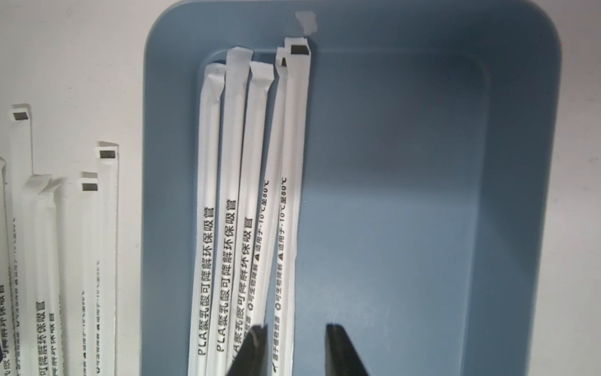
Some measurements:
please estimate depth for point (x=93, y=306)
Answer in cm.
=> 19.6 centimetres
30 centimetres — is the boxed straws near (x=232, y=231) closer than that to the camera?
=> yes
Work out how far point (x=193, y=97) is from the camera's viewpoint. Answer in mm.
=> 174 millimetres
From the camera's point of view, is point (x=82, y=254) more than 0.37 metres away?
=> no
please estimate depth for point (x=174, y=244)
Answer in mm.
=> 173 millimetres
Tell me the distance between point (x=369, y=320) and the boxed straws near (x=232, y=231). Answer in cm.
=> 9.5 centimetres
